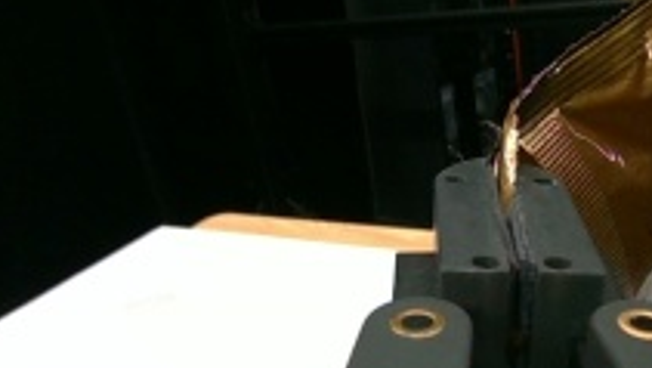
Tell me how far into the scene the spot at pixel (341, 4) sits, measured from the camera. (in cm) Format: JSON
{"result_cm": 146.2}

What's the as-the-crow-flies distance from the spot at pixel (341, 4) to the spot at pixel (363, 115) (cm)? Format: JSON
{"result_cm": 24.9}

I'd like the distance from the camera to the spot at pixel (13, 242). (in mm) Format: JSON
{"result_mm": 1303}

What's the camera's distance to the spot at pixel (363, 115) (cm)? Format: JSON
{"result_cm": 154.2}

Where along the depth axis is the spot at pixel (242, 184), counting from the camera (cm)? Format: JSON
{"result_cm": 170.8}

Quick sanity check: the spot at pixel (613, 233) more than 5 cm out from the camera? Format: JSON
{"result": true}

